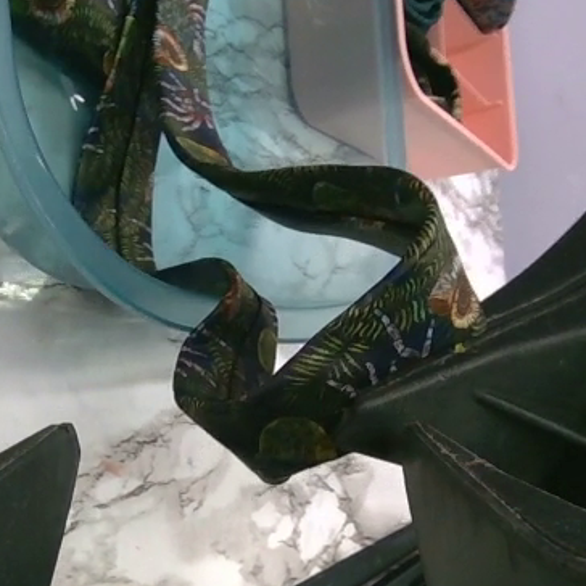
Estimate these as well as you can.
To be in line with the translucent teal plastic bin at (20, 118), the fingertips should slide 5.6 cm left.
Measured from the camera, the fabric at (134, 39) is 25.3 cm away.
Relative to the gripper, the fabric at (134, 39) is on the left.
